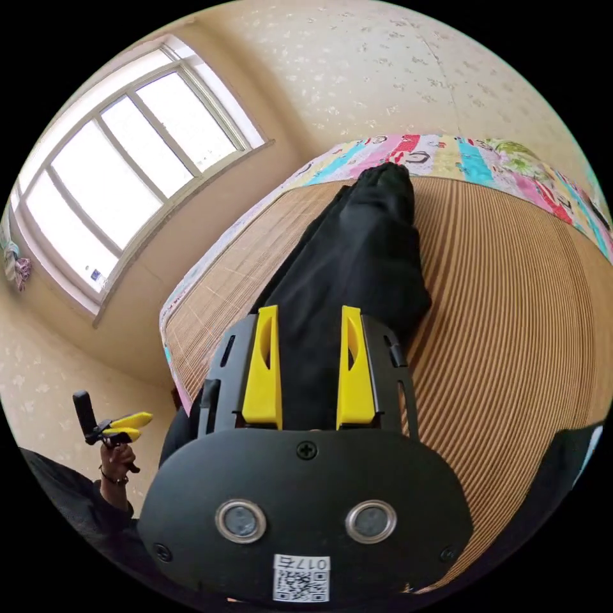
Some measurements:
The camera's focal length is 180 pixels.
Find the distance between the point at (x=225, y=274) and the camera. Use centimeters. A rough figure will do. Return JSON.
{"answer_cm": 52}
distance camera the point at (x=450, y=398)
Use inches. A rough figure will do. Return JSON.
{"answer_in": 6}
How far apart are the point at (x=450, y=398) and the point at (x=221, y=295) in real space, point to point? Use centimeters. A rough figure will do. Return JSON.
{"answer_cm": 52}
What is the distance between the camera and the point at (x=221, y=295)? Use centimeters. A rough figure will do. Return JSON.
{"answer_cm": 46}
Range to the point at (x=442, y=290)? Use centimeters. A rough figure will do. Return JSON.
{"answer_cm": 22}
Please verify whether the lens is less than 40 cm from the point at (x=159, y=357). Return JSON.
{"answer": false}
